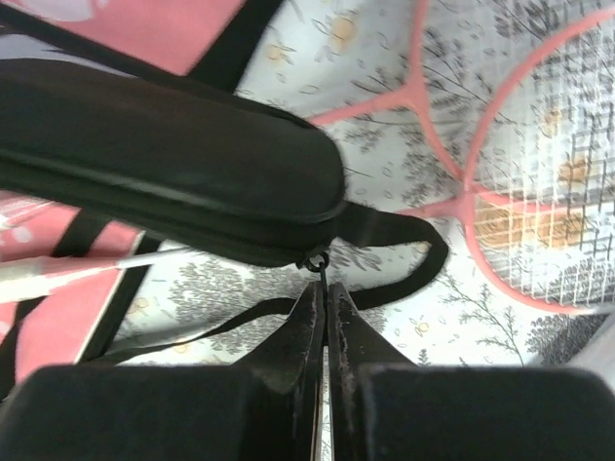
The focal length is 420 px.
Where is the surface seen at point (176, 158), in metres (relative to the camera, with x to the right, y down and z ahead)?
(-0.044, -0.024, 0.144)

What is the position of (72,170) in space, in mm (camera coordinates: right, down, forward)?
(-74, -19, 136)

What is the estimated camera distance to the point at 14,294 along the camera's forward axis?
0.27 metres

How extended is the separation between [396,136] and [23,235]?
0.25m

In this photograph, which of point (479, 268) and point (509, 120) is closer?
point (509, 120)

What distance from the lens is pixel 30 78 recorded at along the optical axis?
14.5cm

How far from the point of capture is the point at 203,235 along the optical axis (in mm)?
146

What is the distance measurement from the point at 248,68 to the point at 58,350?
9.31 inches

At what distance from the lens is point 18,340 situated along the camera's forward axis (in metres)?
0.31

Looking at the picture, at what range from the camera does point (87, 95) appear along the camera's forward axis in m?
0.15

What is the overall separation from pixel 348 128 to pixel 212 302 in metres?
0.15

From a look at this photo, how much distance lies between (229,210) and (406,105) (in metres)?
0.15

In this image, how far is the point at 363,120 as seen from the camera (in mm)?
258

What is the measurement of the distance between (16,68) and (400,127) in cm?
19.1

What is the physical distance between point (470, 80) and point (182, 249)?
21.0 cm

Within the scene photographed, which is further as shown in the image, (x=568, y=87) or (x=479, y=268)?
(x=479, y=268)

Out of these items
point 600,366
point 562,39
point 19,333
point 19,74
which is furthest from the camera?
point 19,333

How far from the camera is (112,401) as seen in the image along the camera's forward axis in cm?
3.3

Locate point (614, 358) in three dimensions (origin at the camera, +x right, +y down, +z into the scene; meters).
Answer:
(0.198, 0.082, 0.258)

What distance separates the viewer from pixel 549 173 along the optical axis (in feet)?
0.85

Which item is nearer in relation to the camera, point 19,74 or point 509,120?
point 19,74

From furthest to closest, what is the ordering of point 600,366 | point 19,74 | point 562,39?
point 600,366 → point 562,39 → point 19,74

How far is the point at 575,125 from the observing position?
249 millimetres
